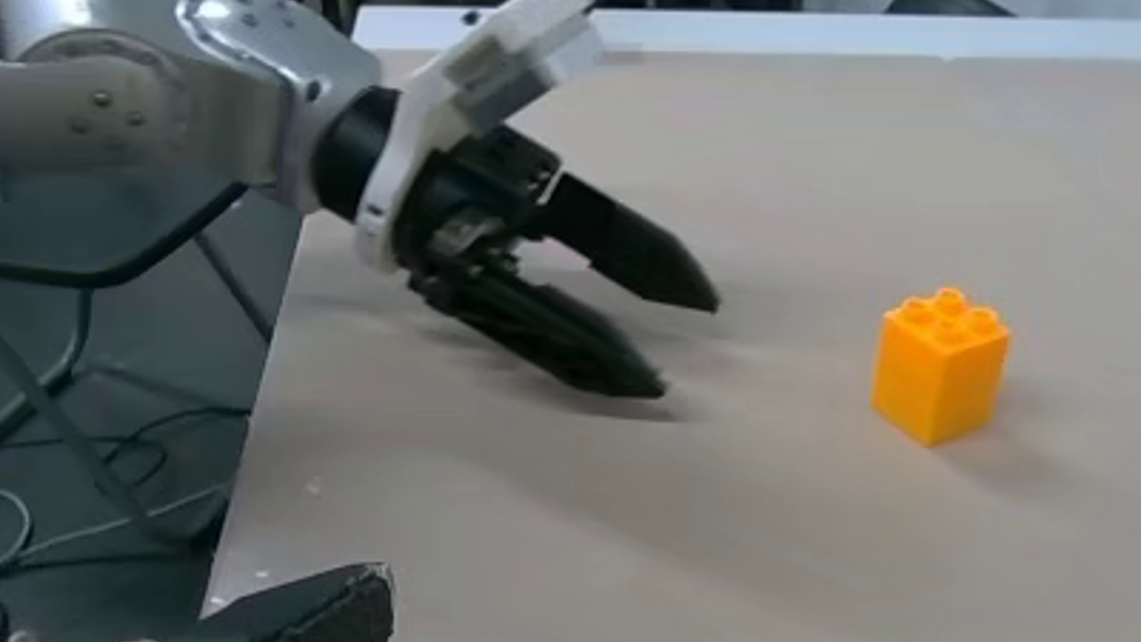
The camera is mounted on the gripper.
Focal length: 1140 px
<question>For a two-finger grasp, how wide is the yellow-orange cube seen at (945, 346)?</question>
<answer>Approx. 4.0 centimeters.</answer>
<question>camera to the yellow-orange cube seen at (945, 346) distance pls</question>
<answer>Approx. 36.1 centimeters.</answer>
